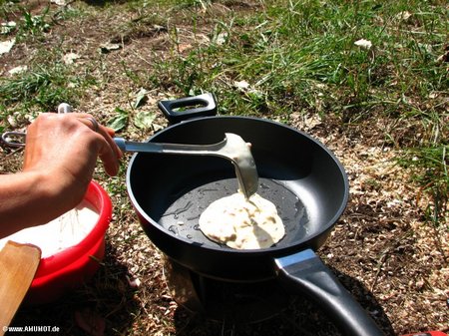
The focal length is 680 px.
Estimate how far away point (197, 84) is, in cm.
137.6
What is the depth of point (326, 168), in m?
0.985
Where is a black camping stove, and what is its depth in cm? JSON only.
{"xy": [224, 296], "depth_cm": 94.2}
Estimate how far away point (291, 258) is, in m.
0.788
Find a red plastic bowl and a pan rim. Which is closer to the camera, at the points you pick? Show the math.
Red plastic bowl: pixel (73, 256), depth: about 94.4 cm
Pan rim: pixel (249, 251), depth: about 78.6 cm
Comparison: 78.6 < 94.4
Closer to the camera: pan rim
